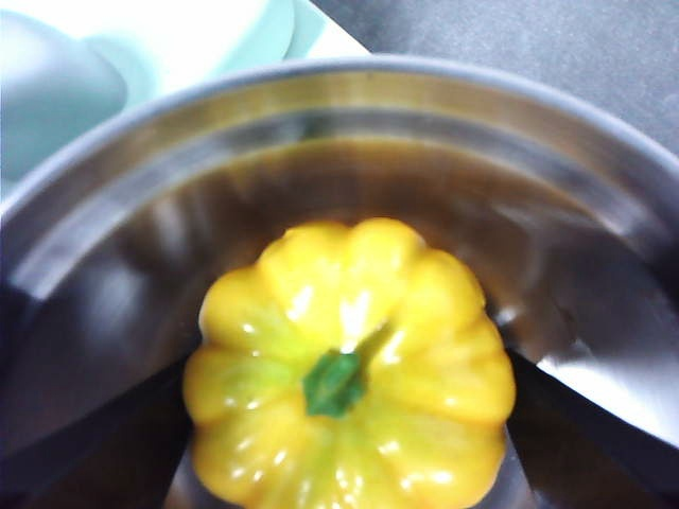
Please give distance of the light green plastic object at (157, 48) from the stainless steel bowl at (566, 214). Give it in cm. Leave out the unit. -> 10.8
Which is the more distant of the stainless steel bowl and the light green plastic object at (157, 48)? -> light green plastic object
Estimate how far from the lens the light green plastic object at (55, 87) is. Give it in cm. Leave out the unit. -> 10.4
